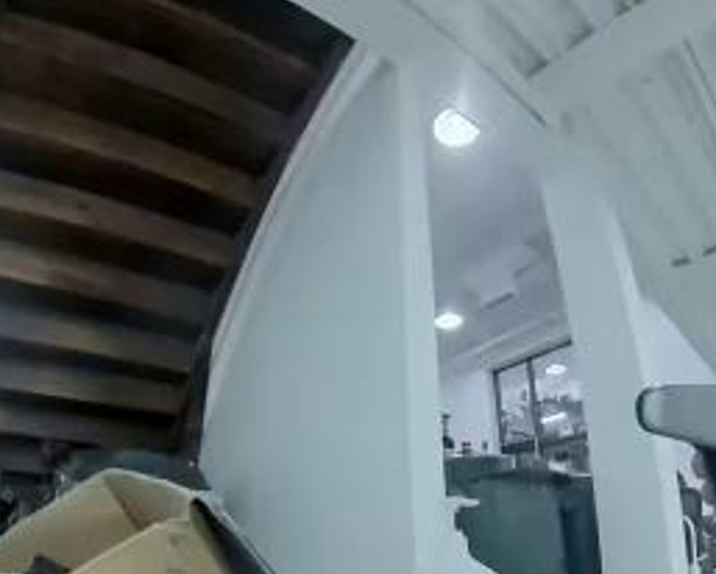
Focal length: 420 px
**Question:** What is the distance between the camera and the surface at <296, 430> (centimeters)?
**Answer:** 125.8 centimeters or so.

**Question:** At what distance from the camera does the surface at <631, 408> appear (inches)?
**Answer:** The depth is 46.4 inches.

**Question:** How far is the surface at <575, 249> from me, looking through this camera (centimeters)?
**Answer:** Around 163.3 centimeters.

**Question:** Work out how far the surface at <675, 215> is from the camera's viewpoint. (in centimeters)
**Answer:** Depth: 225.1 centimeters.

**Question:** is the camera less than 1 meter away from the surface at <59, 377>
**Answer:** Nope.

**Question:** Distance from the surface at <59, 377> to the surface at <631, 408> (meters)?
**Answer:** Roughly 2.439 meters.

